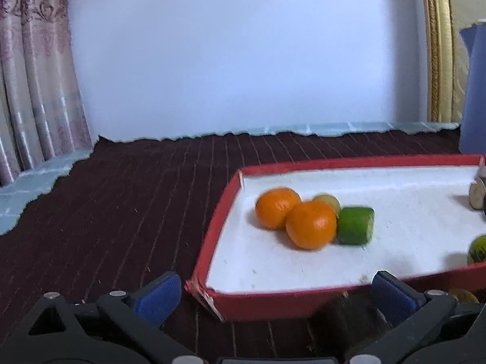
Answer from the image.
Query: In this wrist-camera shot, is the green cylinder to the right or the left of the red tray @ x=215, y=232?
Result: right
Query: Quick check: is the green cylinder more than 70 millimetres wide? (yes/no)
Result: no
